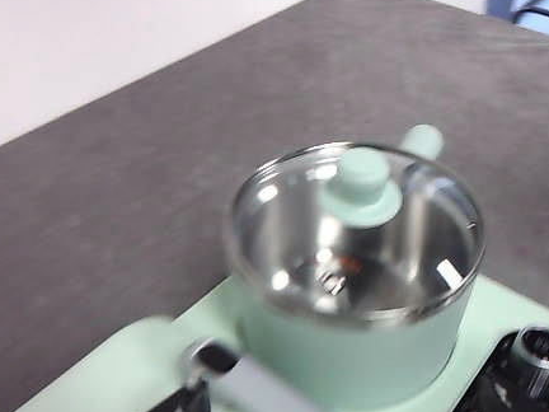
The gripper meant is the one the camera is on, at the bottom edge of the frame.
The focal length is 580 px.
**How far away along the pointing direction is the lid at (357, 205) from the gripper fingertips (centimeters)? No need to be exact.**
approx. 22 centimeters

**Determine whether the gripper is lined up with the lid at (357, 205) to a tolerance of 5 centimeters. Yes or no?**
yes

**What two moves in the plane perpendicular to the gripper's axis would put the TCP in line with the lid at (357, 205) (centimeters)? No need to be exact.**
1 centimeter to the right, 2 centimeters down

